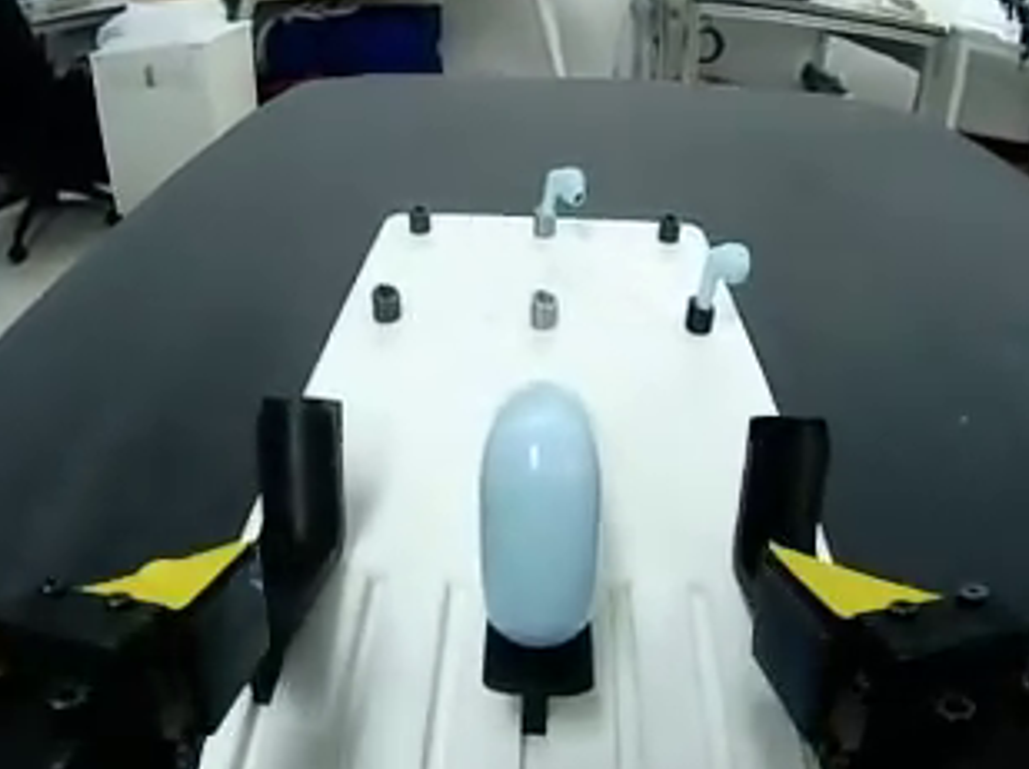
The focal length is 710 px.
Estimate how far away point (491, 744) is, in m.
0.126
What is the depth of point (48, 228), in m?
2.213
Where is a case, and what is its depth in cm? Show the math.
Location: (544, 457)
Endpoints: (481, 514), (597, 514)
Apparent size = 597 − 481 = 116 px
Real size ≈ 2.1 cm
Depth = focal length × real size ÷ apparent size = 710 × 2.1 ÷ 116 = 12.9 cm
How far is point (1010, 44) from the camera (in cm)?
229.6
